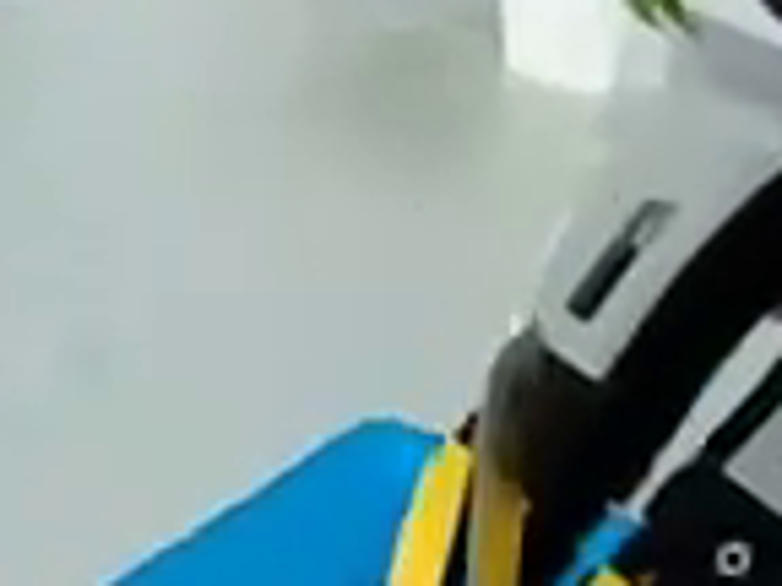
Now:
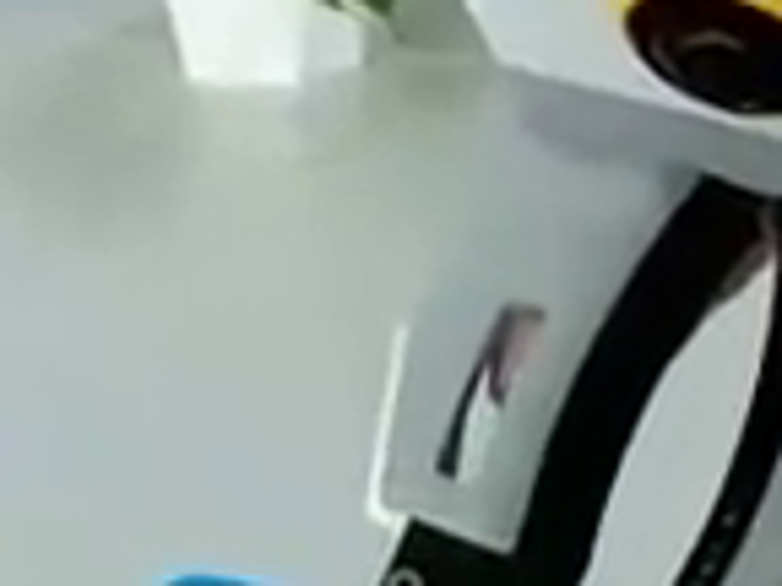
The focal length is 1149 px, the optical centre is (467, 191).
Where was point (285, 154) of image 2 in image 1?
[582, 153]
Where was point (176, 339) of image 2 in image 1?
[435, 271]
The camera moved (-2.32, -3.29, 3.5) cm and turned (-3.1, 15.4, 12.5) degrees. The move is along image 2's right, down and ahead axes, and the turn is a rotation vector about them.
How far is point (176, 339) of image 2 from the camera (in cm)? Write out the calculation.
Match in image 1: (435, 271)
Lens distortion: too large to triangulate
Estimated depth: about 43.2 cm
